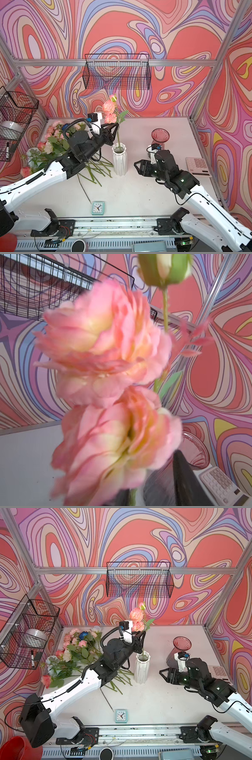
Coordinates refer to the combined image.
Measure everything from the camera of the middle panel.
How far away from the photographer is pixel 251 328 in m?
0.49

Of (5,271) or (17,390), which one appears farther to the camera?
(17,390)

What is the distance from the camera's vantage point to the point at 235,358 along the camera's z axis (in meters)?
0.54

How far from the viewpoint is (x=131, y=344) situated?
7.6cm

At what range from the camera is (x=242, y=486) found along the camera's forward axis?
51.7cm

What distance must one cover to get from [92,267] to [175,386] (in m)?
0.64

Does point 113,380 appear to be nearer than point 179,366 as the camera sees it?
Yes

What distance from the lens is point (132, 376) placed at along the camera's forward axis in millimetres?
80

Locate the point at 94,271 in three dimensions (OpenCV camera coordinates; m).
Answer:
(-0.084, -0.287, 0.429)

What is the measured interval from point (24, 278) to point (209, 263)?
0.65 metres

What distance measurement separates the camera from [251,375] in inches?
19.12

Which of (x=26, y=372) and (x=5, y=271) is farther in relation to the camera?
(x=26, y=372)

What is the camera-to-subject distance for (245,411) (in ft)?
1.66

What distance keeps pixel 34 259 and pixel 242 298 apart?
27.14 inches

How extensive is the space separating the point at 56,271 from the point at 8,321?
0.554ft

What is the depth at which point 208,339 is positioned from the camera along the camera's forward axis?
0.64m

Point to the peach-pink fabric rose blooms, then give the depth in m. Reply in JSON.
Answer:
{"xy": [105, 357], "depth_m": 0.072}

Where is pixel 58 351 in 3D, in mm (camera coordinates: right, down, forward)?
(-31, -13, 76)
